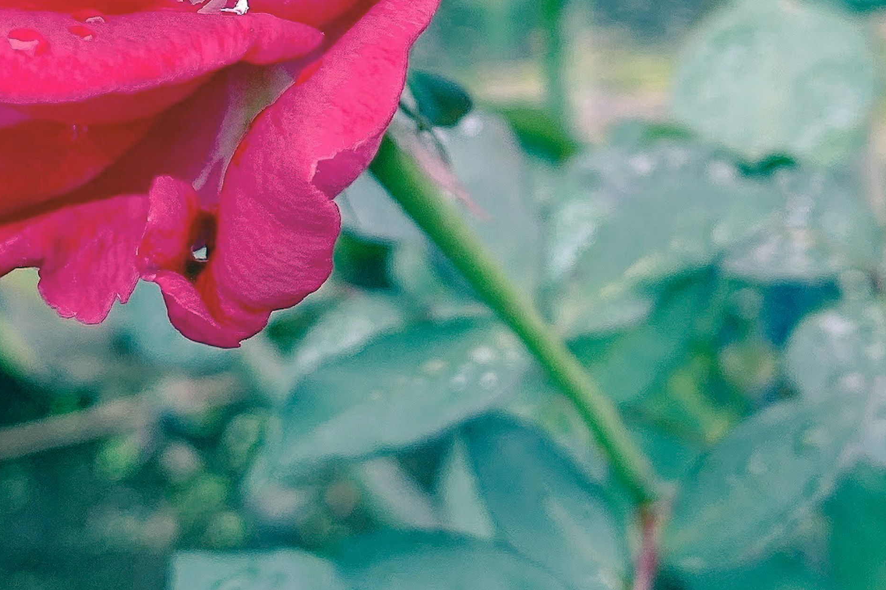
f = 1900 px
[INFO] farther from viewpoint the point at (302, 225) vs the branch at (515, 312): the branch at (515, 312)
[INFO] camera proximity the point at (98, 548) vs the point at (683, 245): the point at (683, 245)
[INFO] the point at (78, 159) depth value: 5.5 inches
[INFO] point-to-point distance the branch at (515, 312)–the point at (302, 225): 1.4 inches
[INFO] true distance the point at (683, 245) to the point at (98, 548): 8.3 inches
